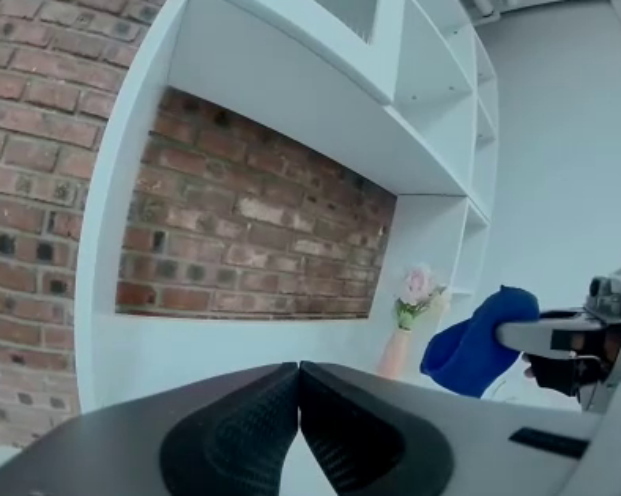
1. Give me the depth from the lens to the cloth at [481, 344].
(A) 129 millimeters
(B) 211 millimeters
(B) 211 millimeters
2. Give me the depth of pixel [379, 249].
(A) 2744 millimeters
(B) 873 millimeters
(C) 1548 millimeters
(B) 873 millimeters
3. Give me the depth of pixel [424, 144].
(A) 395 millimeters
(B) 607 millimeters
(A) 395 millimeters
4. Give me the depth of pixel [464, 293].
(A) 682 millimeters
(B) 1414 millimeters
(A) 682 millimeters
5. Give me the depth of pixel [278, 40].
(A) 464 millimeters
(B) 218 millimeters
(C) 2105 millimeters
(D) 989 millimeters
(B) 218 millimeters
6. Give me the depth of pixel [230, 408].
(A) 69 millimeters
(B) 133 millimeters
(A) 69 millimeters
